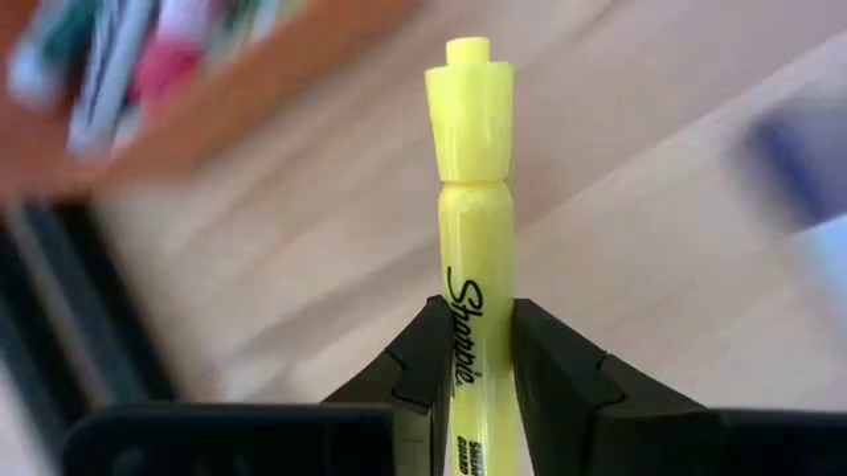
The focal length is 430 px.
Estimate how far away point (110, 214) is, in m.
0.201
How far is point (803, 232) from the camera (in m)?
0.135
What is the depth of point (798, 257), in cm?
13.6
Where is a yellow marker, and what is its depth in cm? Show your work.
Pixel: (469, 85)
Opposite edges: (442, 257), (512, 256)
Apparent span = √((512 − 442)² + (257 − 256)²) = 70 px
True span ≈ 1.4 cm
Distance = focal length × true span / apparent span = 430 × 1.4 / 70 = 8.6 cm
